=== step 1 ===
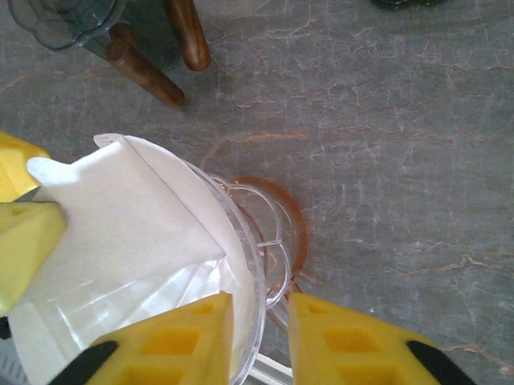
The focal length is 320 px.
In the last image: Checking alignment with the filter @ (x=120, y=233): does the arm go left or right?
left
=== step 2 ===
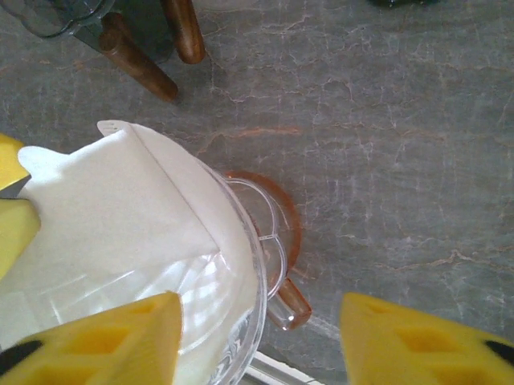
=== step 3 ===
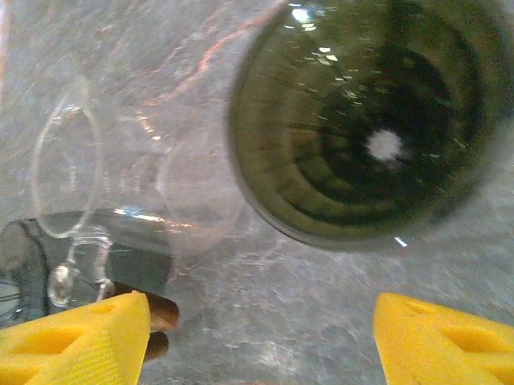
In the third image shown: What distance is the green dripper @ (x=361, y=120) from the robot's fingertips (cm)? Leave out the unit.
12.2
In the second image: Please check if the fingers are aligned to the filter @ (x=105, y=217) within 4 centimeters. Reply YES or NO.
NO
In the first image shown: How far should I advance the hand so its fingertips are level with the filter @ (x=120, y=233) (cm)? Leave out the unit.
4.2
